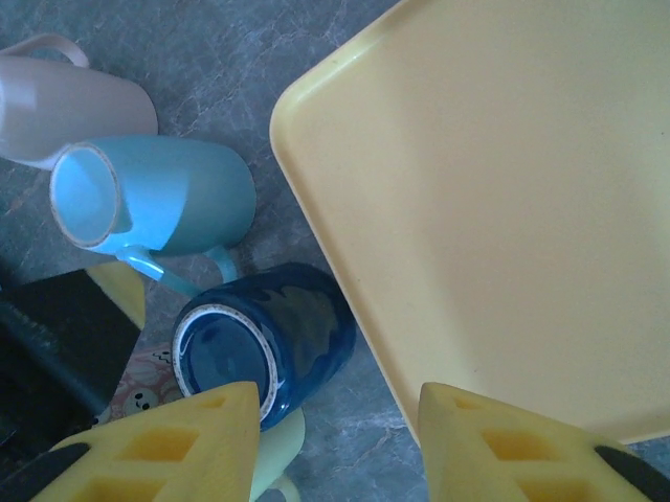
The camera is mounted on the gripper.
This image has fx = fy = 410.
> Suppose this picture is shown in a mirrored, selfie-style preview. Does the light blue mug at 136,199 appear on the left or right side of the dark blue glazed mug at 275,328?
Right
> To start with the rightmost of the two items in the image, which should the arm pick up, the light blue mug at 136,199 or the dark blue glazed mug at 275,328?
The dark blue glazed mug
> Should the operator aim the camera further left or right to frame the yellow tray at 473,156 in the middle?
Right
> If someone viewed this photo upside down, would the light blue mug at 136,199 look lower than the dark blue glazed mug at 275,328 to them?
Yes
